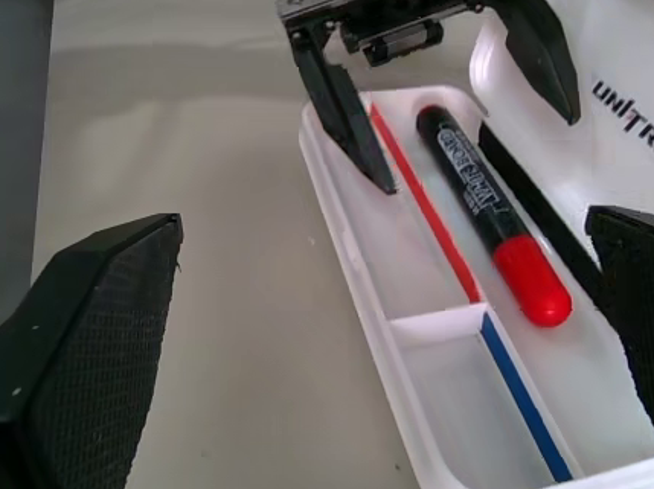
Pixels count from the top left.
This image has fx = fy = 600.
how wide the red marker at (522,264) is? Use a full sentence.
In reality, the red marker at (522,264) is 18 mm wide.

